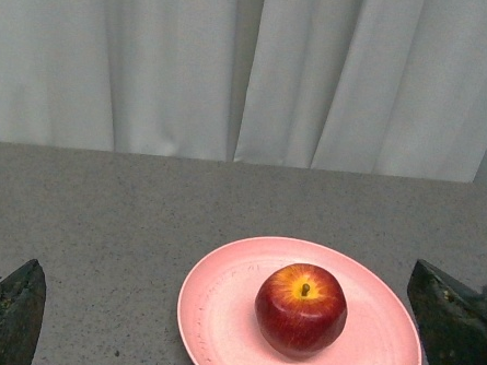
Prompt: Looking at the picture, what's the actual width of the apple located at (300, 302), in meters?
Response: 0.081 m

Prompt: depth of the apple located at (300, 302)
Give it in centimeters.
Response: 37.6 cm

